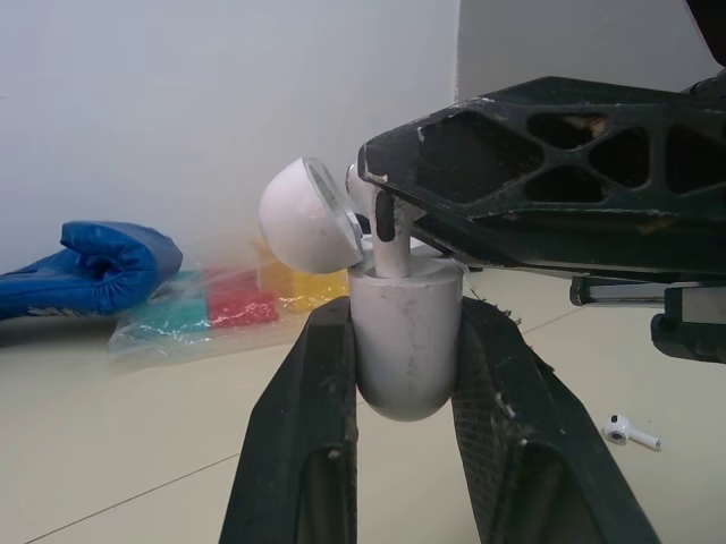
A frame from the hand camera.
Is the spot at pixel (262, 415) at a shallower depth than the spot at pixel (169, 305)? Return a boolean. Answer: True
Please report the distance between the lens and the spot at pixel (294, 223). Tell me briefly. Answer: Maybe 7.3cm.
Between the spot at pixel (110, 367) and the spot at pixel (326, 338), what's closest to the camera? Tell me briefly. Answer: It looks like the spot at pixel (326, 338) is nearer.
Distance from camera: which is greater, the spot at pixel (119, 307) or the spot at pixel (479, 142)? Tell me briefly. Answer: The spot at pixel (119, 307) is further away.
Length of the straight line joining the spot at pixel (119, 307) and the spot at pixel (262, 415)? Tell me briefly. Answer: They're about 46.1cm apart.
